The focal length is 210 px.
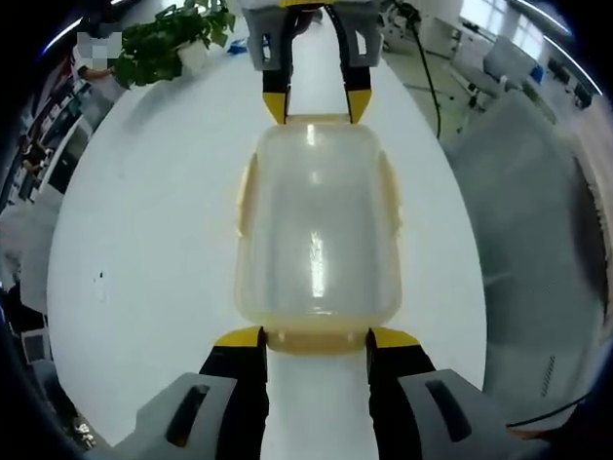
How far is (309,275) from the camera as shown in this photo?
6.76 inches

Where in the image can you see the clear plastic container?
(316, 226)

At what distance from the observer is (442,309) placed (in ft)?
0.585

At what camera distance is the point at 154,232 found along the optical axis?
240 mm

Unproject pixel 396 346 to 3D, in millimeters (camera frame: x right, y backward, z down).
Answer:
(41, -78, 54)

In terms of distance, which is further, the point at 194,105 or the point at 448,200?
the point at 194,105

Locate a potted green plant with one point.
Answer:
(176, 41)

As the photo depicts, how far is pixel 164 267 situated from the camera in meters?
0.221

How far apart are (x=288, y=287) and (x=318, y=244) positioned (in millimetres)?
45

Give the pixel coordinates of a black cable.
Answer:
(438,115)

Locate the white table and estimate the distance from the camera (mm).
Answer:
(142, 260), 227 mm

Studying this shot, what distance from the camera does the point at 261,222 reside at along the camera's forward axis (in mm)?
189

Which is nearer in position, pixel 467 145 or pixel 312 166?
pixel 312 166

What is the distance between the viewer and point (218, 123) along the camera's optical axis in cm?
30.6

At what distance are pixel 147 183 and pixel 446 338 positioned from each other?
490mm

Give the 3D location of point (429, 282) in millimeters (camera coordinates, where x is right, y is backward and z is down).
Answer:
(133, -191, 57)

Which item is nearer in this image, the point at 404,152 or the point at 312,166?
the point at 312,166

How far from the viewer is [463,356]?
0.504ft

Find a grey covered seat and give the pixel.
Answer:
[532, 221]

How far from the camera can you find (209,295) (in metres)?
0.205

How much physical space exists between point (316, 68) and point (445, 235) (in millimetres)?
417

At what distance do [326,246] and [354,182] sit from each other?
0.066 meters
